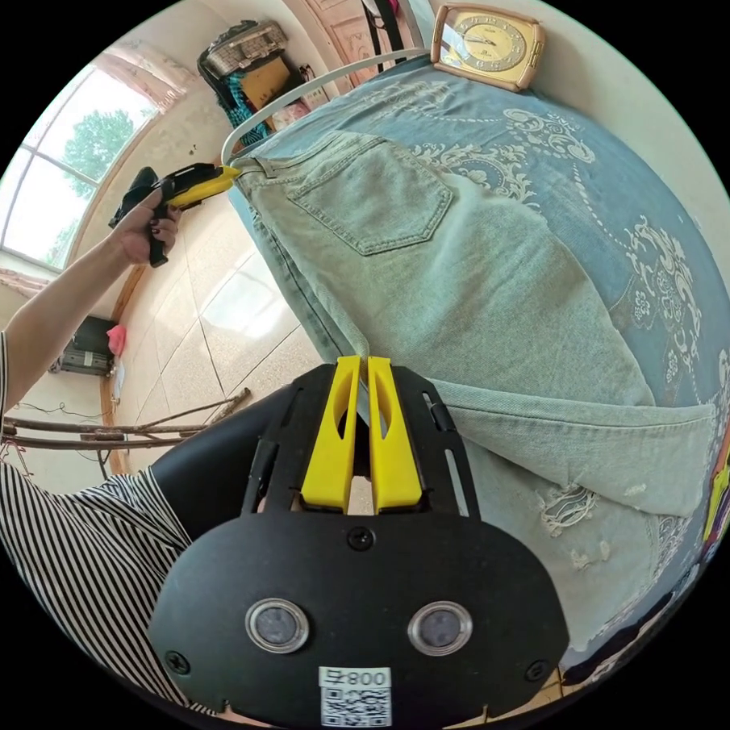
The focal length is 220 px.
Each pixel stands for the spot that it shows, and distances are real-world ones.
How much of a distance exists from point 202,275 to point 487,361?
69.06 inches

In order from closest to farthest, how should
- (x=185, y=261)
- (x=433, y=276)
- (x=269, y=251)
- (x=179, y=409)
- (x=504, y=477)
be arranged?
(x=504, y=477) < (x=433, y=276) < (x=269, y=251) < (x=179, y=409) < (x=185, y=261)

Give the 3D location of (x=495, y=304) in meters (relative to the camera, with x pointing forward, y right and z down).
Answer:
(0.210, 0.138, -0.063)

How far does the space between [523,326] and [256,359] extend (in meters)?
1.043

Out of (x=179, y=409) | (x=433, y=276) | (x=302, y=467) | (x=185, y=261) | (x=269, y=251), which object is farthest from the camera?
(x=185, y=261)

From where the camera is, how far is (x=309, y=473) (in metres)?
0.064

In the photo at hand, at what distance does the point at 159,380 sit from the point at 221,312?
33.57 inches

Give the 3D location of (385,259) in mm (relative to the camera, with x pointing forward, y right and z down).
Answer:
(251, 25, -125)

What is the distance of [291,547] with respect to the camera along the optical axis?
0.041 m

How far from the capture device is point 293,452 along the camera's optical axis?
69mm

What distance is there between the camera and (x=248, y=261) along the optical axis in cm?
112.0

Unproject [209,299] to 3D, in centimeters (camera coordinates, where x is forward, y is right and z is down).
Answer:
(118.4, -97.8, -40.9)

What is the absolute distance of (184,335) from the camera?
122.4cm

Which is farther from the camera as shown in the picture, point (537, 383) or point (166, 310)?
point (166, 310)

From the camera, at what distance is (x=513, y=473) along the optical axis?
189 mm

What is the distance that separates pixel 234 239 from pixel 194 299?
489 millimetres

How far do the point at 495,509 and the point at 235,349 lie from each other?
120.0 cm

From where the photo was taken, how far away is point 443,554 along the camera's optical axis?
4.1cm

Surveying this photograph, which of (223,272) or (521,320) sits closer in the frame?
(521,320)

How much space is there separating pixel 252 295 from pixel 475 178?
3.657ft

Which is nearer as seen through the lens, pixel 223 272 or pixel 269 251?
pixel 269 251

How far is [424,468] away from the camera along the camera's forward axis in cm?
6.7

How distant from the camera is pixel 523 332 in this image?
0.659 ft
